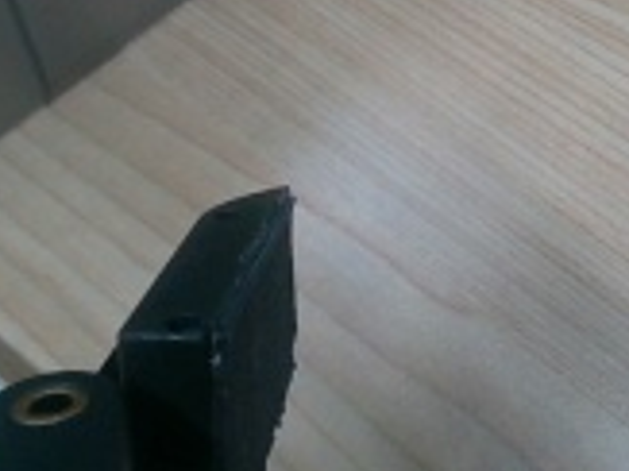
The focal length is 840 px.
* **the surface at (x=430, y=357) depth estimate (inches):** 6.0
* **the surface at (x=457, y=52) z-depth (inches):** 7.2
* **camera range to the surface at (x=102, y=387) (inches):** 2.9
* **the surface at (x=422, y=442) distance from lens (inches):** 5.8
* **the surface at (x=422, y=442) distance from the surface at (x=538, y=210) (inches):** 2.1
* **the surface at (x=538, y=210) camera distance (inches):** 6.6
